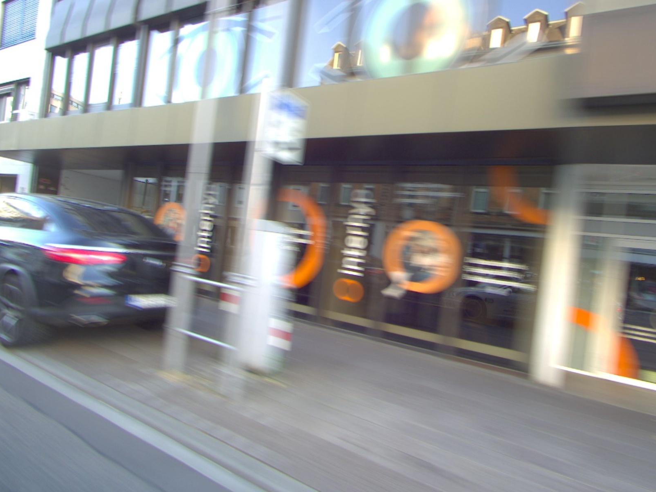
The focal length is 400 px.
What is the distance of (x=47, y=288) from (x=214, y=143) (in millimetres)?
3672

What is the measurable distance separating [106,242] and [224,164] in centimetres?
497

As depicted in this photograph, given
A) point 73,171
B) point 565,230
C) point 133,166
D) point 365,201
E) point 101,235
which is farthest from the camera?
point 73,171

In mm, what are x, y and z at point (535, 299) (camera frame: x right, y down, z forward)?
(3223, 800, 6155)

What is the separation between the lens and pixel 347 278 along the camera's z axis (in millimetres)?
8283

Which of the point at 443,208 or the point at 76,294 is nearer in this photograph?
the point at 76,294

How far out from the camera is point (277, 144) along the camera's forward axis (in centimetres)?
467

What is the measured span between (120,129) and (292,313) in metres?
5.15

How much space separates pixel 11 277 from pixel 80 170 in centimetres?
1174

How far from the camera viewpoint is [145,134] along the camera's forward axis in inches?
320

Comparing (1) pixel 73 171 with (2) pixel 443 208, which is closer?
(2) pixel 443 208

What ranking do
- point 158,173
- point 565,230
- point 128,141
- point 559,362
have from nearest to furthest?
point 565,230
point 559,362
point 128,141
point 158,173

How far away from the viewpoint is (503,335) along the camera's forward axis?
9411mm

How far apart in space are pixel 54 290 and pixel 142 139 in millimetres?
4724

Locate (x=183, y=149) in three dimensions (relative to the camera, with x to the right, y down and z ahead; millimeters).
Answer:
(-2778, -1793, 7935)

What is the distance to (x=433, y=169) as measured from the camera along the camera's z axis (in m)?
6.75

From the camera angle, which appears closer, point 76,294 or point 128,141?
point 76,294

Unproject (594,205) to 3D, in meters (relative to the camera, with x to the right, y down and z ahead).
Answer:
(4.85, -0.71, 7.21)

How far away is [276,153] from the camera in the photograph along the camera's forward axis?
186 inches

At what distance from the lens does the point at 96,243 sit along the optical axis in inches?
174

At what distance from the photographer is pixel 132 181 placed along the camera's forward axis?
11.1m

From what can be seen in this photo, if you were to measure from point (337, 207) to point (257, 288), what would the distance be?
3.48 m

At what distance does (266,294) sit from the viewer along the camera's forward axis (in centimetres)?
454
